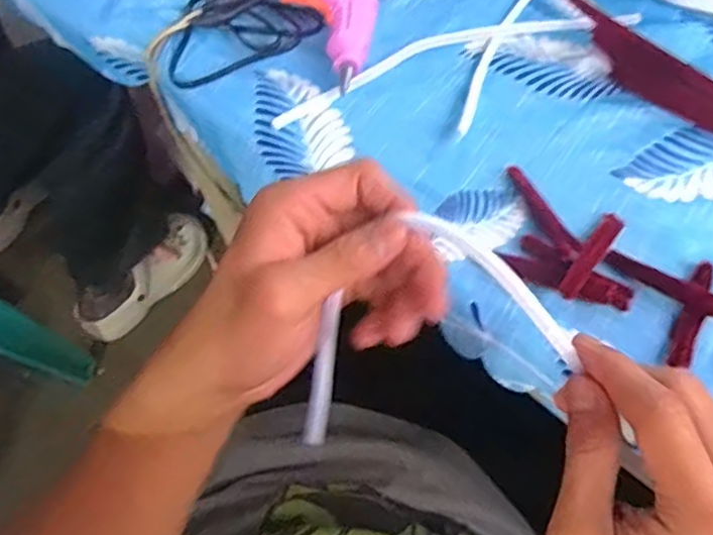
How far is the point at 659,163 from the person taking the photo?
1.330ft

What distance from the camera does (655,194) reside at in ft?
1.301

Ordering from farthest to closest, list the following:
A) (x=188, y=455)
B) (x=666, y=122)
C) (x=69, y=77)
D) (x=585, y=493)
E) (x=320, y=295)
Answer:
(x=69, y=77) → (x=666, y=122) → (x=188, y=455) → (x=320, y=295) → (x=585, y=493)

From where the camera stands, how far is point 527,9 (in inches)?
18.61

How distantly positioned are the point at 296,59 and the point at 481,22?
0.473ft

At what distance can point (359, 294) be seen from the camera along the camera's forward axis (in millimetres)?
327

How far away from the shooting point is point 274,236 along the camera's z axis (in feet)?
0.921

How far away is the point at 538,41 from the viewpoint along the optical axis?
46.0 cm

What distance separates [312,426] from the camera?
14.00 inches

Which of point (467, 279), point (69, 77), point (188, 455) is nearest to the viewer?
point (188, 455)

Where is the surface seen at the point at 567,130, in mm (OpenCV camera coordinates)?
(145, -94, 420)

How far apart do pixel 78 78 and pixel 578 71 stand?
0.616 meters

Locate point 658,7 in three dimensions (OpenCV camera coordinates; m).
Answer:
(0.238, -0.205, 0.471)

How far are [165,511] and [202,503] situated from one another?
0.152 meters

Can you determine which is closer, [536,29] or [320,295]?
[320,295]

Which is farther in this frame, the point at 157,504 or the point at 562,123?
the point at 562,123

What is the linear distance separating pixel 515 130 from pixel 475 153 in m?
0.035

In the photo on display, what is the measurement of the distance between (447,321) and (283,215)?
136 mm

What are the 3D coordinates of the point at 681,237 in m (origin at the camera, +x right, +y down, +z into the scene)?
(0.203, -0.018, 0.378)

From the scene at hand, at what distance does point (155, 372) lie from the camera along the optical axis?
301mm

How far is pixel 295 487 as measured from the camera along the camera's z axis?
47.9 cm

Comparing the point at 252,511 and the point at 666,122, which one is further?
the point at 252,511

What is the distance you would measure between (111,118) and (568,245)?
0.692m
